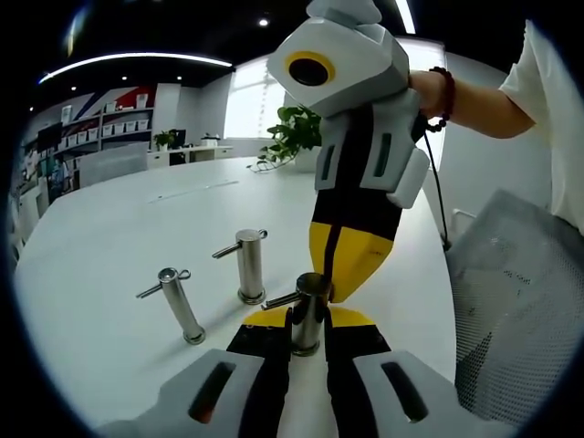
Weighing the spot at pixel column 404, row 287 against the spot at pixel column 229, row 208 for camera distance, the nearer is the spot at pixel column 404, row 287.
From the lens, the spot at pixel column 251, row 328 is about 3.2 in away.
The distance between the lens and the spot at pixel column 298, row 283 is 3.9 in.
